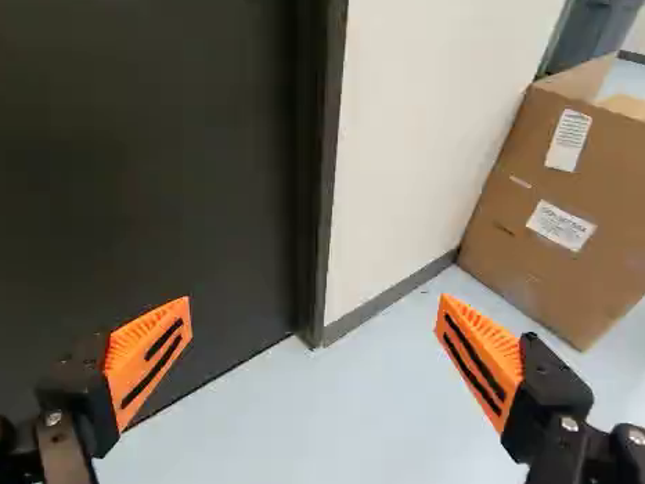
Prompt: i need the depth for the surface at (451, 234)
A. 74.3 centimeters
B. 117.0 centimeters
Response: B

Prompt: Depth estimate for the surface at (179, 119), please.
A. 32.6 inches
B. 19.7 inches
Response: B

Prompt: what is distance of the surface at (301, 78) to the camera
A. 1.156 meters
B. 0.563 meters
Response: B

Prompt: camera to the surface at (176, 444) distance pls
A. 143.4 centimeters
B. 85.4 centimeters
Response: B

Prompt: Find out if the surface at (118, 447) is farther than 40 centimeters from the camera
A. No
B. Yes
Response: B

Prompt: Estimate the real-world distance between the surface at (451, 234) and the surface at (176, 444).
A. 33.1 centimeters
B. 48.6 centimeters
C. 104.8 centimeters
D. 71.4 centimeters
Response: C

